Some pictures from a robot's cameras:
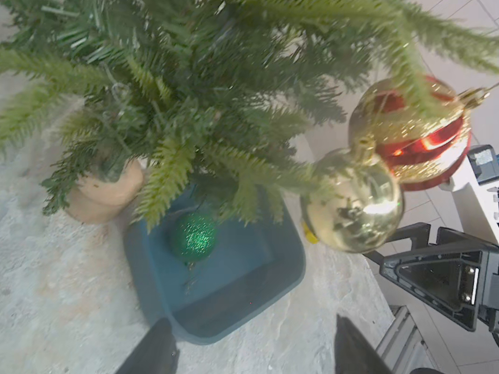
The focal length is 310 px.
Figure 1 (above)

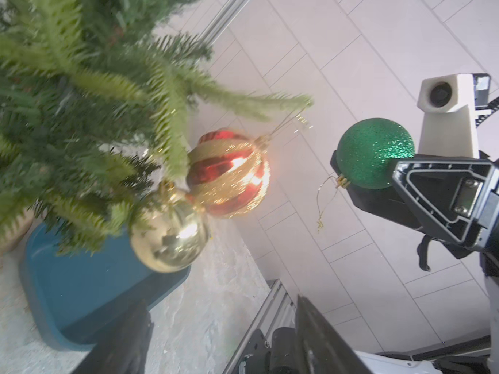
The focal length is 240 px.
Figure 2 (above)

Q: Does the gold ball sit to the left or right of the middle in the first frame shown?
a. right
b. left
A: a
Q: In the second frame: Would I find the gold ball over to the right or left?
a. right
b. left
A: b
